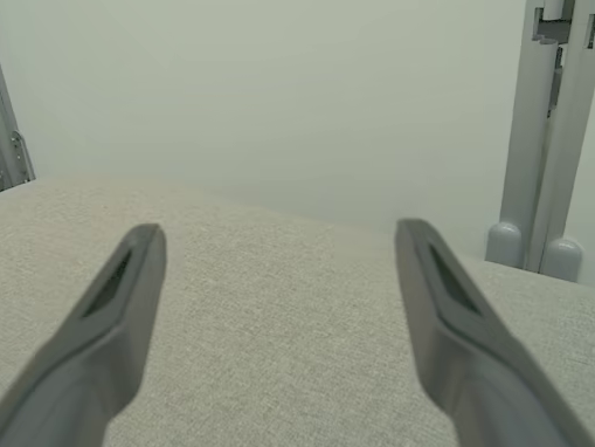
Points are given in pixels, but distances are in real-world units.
What distance separates the spot at pixel (301, 27) from the spot at pixel (309, 282)? -> Around 44.4 cm, point to point.
How far is the spot at pixel (242, 192) from where the picture was taken? -> Approximately 94.0 cm.
What distance is the spot at pixel (437, 314) from the camera at? -> Maybe 9.0 cm.
Order the spot at pixel (581, 67) and the spot at pixel (309, 282) by distance to the camera: which is closest? -> Going with the spot at pixel (309, 282).
